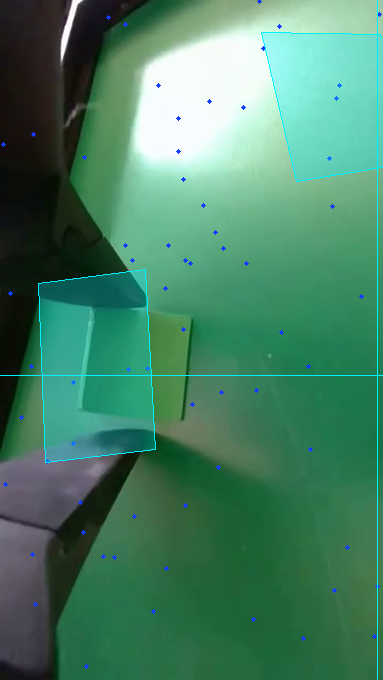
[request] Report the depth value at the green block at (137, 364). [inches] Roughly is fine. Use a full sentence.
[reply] The green block at (137, 364) lies at roughly 4 inches from the camera.
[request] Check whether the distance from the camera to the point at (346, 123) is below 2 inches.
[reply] no
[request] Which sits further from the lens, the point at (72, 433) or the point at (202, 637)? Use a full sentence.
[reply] Between the point at (72, 433) and the point at (202, 637), the one that lies farther from the camera is the point at (72, 433).
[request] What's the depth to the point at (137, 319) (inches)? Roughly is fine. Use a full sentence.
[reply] The point at (137, 319) is at a depth of 4 inches.
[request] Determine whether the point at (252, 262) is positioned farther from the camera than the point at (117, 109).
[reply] no
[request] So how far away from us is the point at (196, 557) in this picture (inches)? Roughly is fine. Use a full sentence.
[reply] The distance between the lens and the point at (196, 557) is 3 inches.
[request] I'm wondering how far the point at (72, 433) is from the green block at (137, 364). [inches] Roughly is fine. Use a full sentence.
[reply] The distance of the green block at (137, 364) from the point at (72, 433) is about 2 inches.
